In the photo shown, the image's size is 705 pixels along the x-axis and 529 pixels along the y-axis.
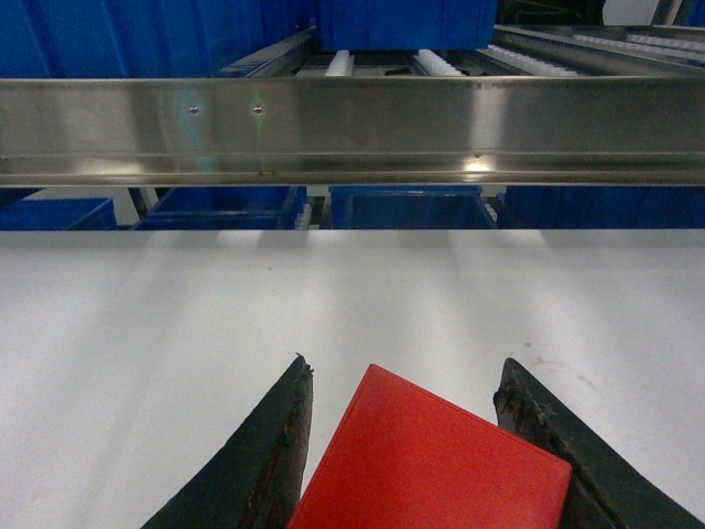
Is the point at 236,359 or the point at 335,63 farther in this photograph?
the point at 335,63

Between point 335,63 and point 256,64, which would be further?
point 335,63

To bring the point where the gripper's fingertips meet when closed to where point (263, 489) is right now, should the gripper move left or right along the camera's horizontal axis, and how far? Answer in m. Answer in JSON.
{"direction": "left", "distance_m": 0.023}

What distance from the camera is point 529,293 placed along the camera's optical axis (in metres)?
0.443

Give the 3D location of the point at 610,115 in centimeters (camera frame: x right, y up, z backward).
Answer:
(22.4, 14.5, -39.8)

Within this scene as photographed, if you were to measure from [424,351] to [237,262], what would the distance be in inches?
8.76

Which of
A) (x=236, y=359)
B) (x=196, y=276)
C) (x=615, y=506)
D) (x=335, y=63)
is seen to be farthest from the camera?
(x=335, y=63)

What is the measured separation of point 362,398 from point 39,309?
46.8cm

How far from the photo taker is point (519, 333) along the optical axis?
1.321 feet

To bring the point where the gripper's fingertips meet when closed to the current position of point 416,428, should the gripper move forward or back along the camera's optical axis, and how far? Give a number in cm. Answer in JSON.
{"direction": "back", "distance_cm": 2.9}

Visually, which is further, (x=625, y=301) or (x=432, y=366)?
(x=625, y=301)

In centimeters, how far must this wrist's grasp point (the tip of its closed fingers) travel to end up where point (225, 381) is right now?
29.5

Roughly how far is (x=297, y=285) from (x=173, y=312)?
0.395 feet

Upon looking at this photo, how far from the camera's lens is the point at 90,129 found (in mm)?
398

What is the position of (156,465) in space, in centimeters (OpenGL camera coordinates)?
(-14.5, -13.4, -31.1)

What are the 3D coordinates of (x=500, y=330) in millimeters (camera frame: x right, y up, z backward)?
(126, -50, -405)

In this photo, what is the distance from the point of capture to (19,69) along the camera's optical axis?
0.385 metres

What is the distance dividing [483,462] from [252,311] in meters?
0.375

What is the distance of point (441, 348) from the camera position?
0.388 m

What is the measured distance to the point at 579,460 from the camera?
6.7 cm

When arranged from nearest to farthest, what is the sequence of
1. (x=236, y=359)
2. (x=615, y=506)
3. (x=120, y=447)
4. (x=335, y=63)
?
(x=615, y=506)
(x=120, y=447)
(x=236, y=359)
(x=335, y=63)

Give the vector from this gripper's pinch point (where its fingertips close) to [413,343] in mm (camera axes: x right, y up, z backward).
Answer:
(36, -37, -291)

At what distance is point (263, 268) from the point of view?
1.536 feet

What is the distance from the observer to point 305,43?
746mm

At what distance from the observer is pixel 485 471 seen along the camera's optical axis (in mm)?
66

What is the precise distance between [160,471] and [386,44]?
2.583 ft

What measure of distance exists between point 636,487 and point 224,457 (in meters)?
0.061
